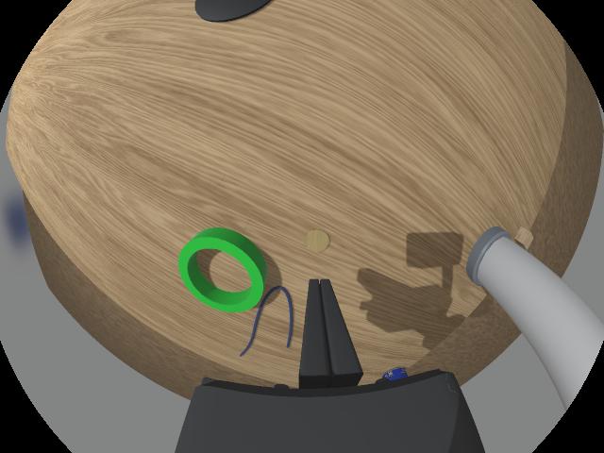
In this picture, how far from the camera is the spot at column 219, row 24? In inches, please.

About 4.5 in.

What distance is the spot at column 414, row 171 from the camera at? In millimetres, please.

About 170 mm.

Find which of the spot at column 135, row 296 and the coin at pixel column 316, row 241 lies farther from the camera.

The spot at column 135, row 296.

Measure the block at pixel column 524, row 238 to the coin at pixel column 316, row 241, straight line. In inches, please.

About 13.1 in.

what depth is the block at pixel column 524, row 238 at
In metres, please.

About 0.173 m.

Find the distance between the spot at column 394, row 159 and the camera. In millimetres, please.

About 167 mm.

